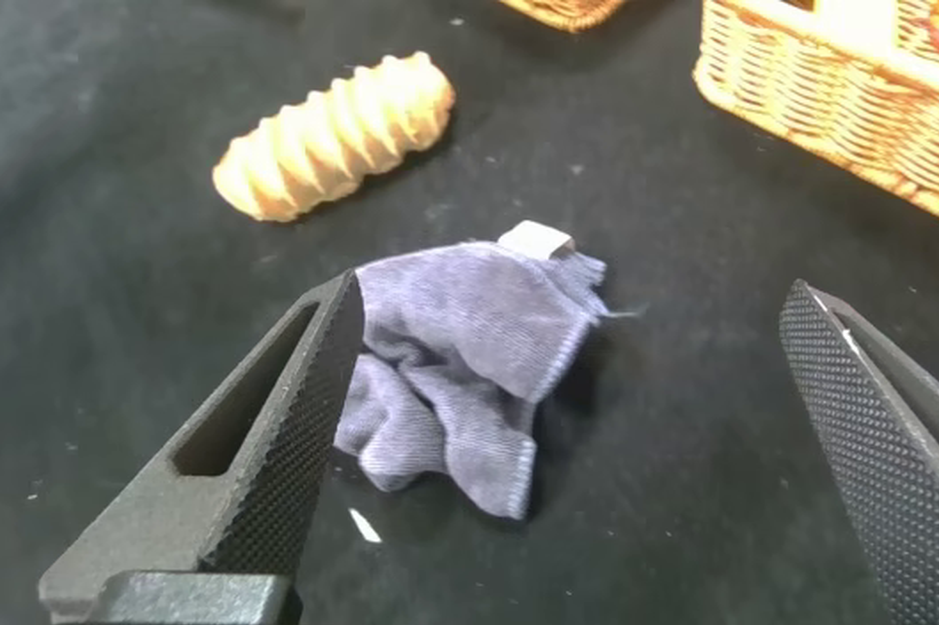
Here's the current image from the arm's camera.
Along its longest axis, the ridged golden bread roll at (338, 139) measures 5.7 inches.
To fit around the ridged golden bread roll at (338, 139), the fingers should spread 2.5 inches.
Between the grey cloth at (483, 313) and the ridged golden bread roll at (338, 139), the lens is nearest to the grey cloth.
